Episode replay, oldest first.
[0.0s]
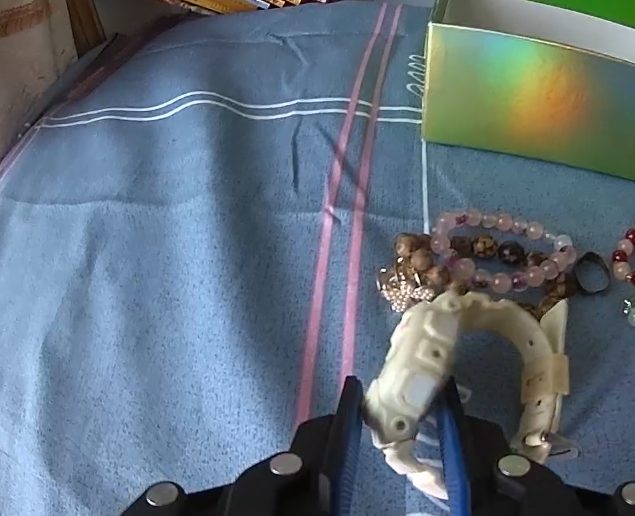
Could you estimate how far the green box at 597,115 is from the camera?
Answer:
Approx. 6.4 inches.
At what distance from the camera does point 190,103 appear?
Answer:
Approx. 10.8 inches.
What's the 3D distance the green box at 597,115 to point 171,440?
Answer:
Approx. 9.6 inches.
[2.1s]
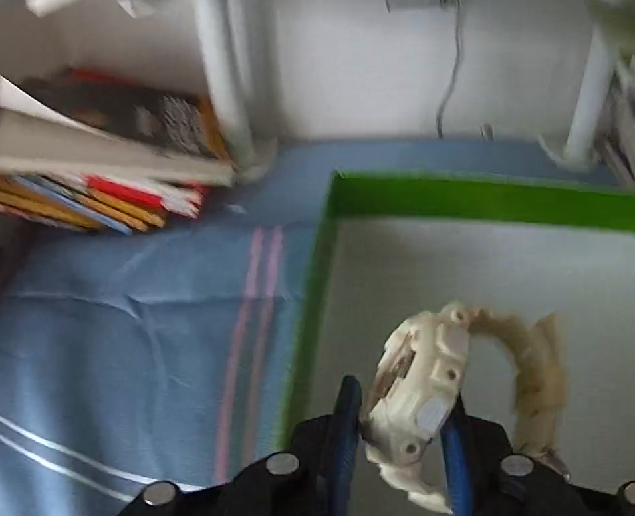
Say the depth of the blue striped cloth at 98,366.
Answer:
Approx. 9.8 inches.
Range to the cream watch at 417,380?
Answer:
Approx. 3.6 inches.
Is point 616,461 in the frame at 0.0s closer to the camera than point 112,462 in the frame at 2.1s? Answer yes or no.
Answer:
Yes.
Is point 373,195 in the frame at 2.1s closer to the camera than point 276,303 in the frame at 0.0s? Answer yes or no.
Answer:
No.
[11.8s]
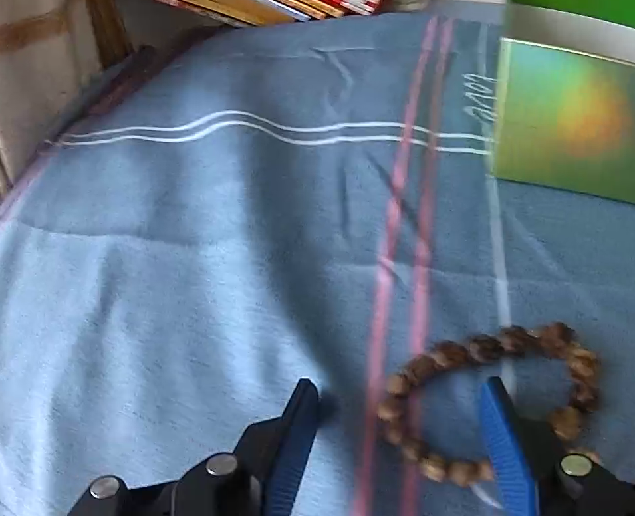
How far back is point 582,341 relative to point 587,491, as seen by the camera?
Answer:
Approx. 2.6 inches.
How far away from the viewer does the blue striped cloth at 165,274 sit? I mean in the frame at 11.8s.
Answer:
Approx. 7.2 inches.
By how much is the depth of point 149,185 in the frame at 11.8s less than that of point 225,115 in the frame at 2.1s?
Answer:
4.6 inches.
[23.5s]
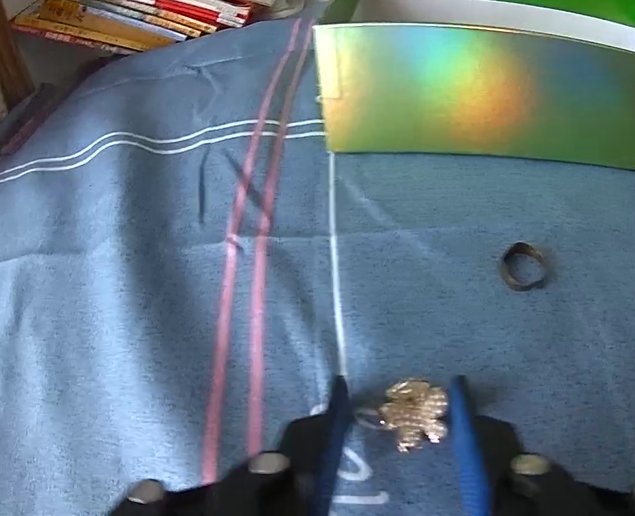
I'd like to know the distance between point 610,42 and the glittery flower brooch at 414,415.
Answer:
Approx. 15.2 inches.
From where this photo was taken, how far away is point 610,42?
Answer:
Approx. 10.8 inches.
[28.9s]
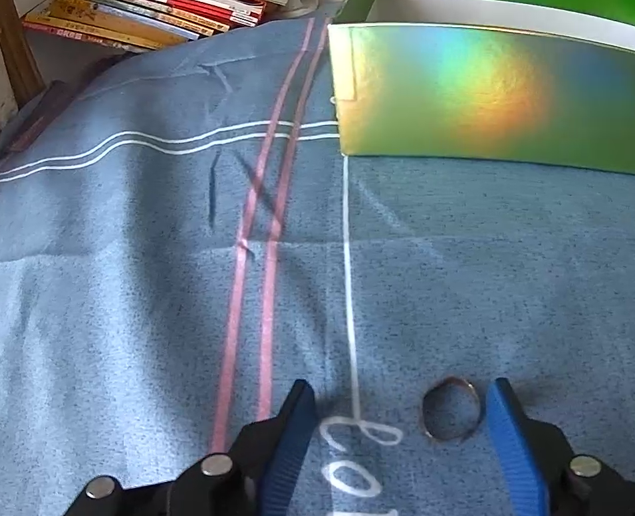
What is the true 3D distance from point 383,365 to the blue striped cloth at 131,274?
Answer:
Approx. 4.8 inches.
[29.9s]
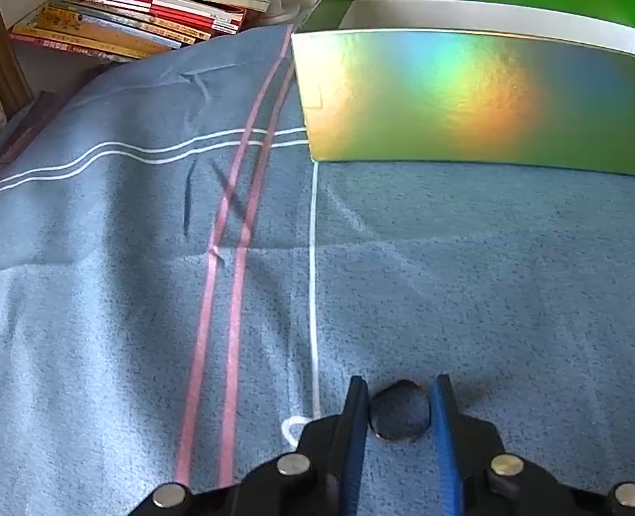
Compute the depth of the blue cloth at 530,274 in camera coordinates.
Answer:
Approx. 5.8 inches.
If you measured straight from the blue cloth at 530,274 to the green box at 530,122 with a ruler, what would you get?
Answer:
Approx. 3.1 inches.
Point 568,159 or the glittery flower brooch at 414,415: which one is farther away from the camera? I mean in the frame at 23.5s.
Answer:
Point 568,159.
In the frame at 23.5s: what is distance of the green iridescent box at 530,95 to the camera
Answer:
Approx. 6.5 inches.
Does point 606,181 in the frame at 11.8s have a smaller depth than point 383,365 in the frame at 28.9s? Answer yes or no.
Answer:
No.
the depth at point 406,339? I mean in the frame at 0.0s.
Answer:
Approx. 4.1 inches.
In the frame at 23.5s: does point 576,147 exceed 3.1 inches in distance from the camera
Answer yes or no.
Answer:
Yes.
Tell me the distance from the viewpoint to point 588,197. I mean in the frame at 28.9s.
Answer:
Approx. 6.6 inches.
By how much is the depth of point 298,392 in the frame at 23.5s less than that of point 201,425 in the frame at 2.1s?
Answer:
3.1 inches.
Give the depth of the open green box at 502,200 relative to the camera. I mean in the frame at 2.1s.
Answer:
Approx. 8.8 inches.
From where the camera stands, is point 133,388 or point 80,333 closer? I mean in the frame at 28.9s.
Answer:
Point 133,388.
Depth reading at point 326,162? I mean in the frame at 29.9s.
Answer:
Approx. 8.5 inches.
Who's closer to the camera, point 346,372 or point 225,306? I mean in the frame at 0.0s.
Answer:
Point 346,372.
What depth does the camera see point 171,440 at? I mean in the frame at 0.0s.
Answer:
Approx. 5.4 inches.
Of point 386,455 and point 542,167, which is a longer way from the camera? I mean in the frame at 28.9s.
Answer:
Point 542,167.
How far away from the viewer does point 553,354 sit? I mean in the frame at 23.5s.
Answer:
Approx. 4.9 inches.
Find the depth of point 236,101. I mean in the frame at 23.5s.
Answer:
Approx. 10.8 inches.
